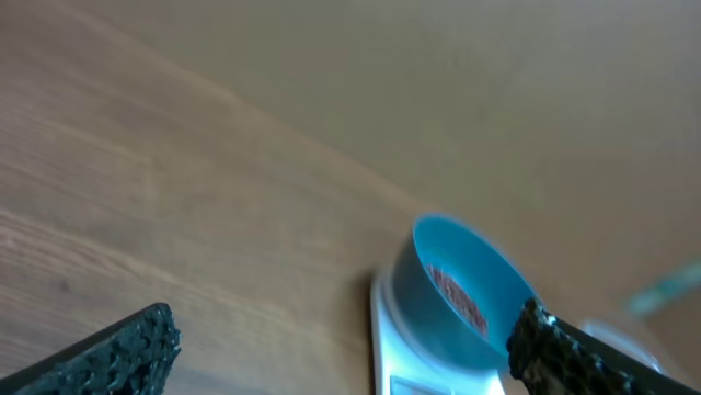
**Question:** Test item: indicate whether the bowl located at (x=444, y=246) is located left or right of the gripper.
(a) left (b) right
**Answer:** b

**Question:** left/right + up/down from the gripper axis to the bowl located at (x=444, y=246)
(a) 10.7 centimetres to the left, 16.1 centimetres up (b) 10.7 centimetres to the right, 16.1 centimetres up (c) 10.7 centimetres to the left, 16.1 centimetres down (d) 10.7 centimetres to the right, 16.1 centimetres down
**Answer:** d

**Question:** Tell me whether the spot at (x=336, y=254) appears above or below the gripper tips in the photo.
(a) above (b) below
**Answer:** a

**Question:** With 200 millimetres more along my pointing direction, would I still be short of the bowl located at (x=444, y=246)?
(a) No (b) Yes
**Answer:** b

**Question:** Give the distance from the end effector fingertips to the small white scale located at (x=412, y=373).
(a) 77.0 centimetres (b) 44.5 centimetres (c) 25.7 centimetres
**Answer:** c

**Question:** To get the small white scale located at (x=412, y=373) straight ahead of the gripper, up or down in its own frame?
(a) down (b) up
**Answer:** a

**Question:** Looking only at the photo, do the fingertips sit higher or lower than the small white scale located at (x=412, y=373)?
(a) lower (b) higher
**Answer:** b

